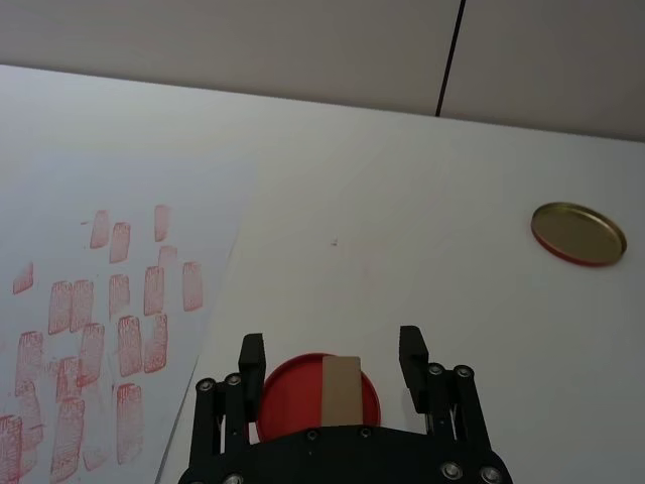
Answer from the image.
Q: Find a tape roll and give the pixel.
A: There isn't a tape roll in this view.
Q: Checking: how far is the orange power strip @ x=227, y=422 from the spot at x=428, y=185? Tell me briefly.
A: No orange power strip in view, so I can't say.
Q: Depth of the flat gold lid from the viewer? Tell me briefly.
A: That's 32.5 centimeters.
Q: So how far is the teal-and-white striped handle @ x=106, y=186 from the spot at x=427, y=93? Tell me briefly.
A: I don't see the teal-and-white striped handle anywhere in the frame.
